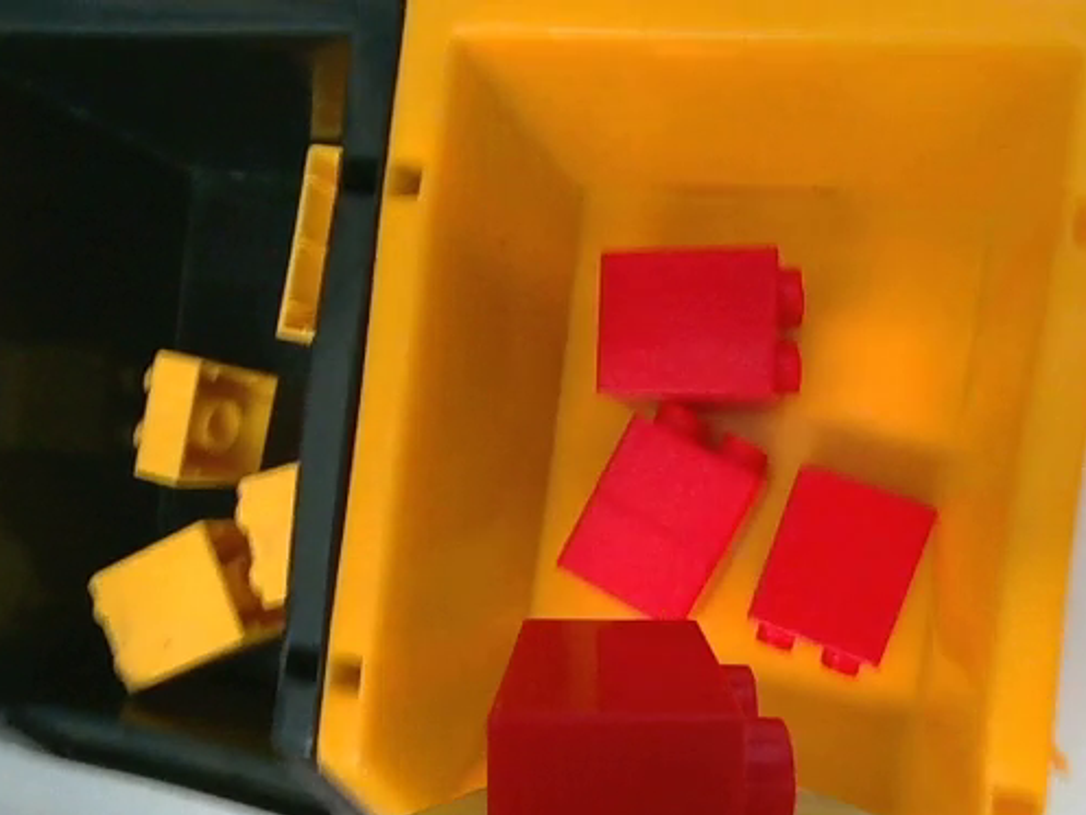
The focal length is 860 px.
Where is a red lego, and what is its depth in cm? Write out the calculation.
Position in the image: (693, 322)
Endpoints: (599, 325), (798, 325)
Apparent size = 798 − 599 = 199 px
Real size ≈ 4.5 cm
Distance from the camera = focal length × real size / apparent size = 860 × 4.5 / 199 = 19.4 cm
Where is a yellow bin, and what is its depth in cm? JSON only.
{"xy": [929, 154], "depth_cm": 16.7}
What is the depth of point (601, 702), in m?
0.065
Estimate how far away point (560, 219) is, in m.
0.205
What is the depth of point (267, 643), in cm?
23.8
